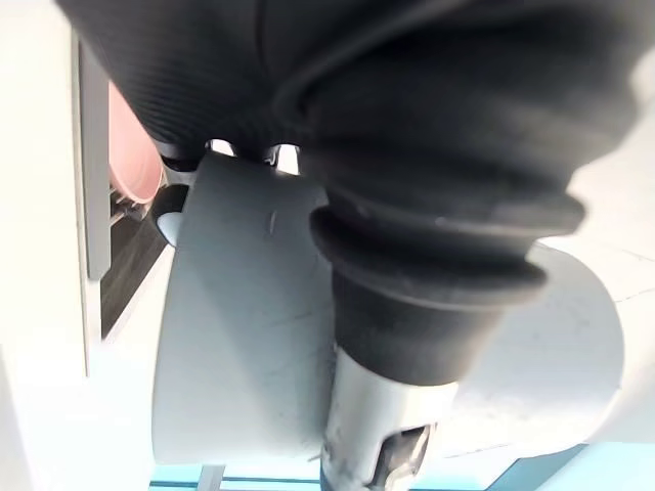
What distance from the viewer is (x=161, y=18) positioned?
52 millimetres

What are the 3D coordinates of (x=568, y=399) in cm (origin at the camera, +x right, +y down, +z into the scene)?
(7.4, 4.6, 9.9)

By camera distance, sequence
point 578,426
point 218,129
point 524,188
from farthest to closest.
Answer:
1. point 578,426
2. point 218,129
3. point 524,188

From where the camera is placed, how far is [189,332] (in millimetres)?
78

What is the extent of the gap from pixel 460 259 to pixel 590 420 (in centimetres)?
9.6

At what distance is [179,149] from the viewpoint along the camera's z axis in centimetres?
9.1

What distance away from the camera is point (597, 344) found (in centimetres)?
10.0

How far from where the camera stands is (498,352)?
93mm

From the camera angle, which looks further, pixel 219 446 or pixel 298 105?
pixel 219 446

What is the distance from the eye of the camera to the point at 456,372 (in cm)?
7.0

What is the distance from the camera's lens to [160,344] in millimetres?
78

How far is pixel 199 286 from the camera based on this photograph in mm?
79

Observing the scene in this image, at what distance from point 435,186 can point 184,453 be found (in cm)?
9.4

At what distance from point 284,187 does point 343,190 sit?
0.042 metres

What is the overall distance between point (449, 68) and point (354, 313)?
0.046 meters

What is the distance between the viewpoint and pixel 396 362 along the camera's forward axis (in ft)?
0.212

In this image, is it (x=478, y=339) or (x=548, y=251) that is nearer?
(x=478, y=339)

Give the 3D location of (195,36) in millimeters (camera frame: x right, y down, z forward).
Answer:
(-25, -39, 55)

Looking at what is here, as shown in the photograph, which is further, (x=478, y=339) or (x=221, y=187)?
(x=221, y=187)

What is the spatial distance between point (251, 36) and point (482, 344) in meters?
0.076

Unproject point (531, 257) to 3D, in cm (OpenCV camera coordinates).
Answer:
(6.4, 0.1, 10.1)

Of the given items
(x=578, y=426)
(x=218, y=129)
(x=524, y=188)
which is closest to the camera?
(x=524, y=188)

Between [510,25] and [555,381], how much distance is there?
10.0 cm
